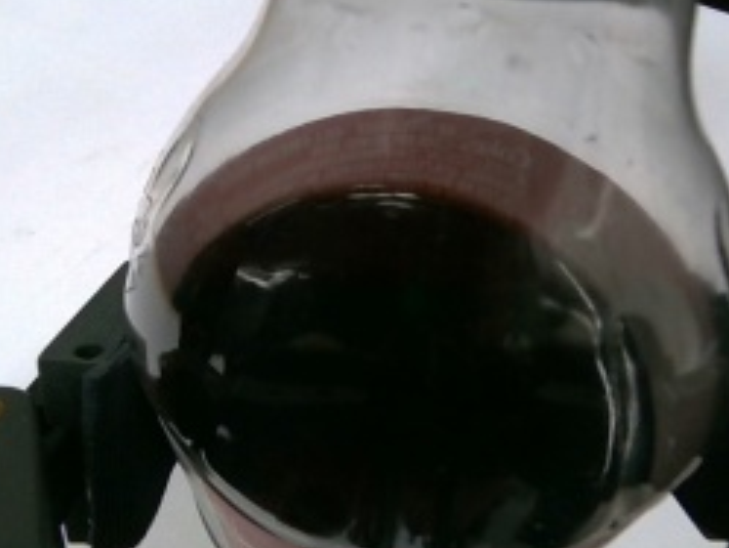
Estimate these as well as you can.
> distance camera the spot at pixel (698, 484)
about 8.7 cm
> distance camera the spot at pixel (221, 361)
about 6.8 cm
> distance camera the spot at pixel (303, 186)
about 6.6 cm
